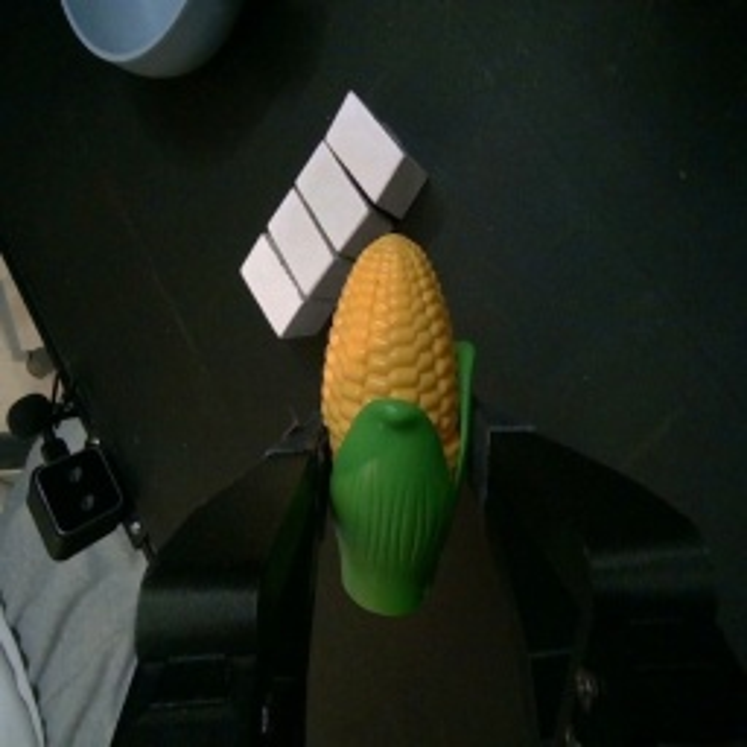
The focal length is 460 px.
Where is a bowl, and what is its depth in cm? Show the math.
Pixel: (147, 24)
Edges: (80, 39), (223, 39)
Span in the image = 223 - 80 = 143 px
True span: about 7.8 cm
Distance from the camera = focal length * true span / span in the image = 460 * 7.8 / 143 = 25.1 cm
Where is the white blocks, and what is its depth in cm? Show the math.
Pixel: (328, 205)
Edges: (315, 218), (354, 187)
Span in the image = sqrt((354 - 315)^2 + (218 - 187)^2) = 50 px
True span: about 2.1 cm
Distance from the camera = focal length * true span / span in the image = 460 * 2.1 / 50 = 19.3 cm
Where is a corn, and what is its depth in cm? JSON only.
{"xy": [389, 380], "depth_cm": 10.4}
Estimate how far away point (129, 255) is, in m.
0.309
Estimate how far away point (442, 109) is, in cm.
21.5
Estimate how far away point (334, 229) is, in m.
0.207
